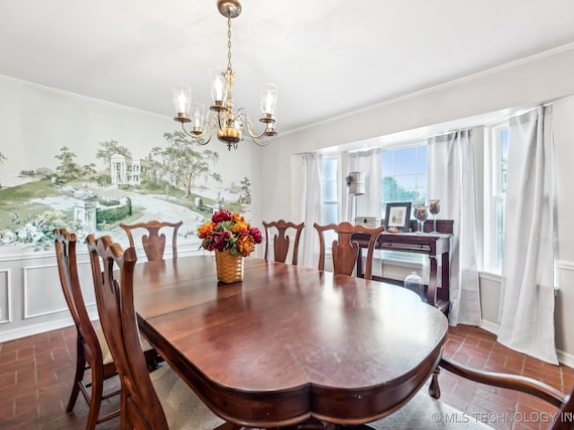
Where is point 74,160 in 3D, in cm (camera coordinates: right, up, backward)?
(-236, 61, -303)

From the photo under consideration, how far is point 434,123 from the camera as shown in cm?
278

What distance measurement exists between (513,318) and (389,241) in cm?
128

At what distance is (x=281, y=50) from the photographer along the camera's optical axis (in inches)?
84.1

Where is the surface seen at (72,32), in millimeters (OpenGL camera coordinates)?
(-1548, 1319, -1965)

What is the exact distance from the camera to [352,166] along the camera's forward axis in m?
3.92

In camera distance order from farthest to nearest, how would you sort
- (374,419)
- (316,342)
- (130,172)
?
(130,172), (316,342), (374,419)

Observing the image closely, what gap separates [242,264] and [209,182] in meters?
2.69

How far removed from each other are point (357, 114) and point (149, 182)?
2840 mm

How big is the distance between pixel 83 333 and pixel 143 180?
96.5 inches

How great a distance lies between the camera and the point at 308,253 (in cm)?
419

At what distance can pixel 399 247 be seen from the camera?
3.01 metres

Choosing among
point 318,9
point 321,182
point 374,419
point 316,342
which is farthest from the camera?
point 321,182

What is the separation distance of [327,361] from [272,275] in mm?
1122

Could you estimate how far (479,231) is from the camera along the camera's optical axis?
289 cm

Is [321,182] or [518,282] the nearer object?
[518,282]

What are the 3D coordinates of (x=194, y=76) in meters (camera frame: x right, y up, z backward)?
(-0.88, 1.32, -2.56)

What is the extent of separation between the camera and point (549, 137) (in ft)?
7.34

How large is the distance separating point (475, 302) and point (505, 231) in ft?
2.76

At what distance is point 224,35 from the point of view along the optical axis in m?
1.96

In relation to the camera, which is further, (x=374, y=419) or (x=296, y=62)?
(x=296, y=62)

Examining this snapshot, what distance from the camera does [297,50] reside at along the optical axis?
214cm

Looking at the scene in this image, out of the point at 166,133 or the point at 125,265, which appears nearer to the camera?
the point at 125,265
